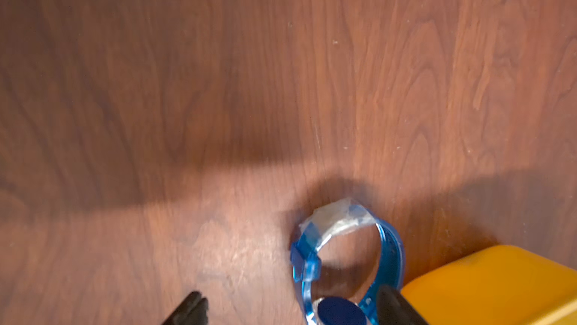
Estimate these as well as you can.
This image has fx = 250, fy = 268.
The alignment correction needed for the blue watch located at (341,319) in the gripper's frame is 2.7 cm right and 6.0 cm down.
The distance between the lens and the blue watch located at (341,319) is 14.7 cm.
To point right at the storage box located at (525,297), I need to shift 12.8 cm right and 4.2 cm down.
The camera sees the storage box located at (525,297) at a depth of 14.0 cm.
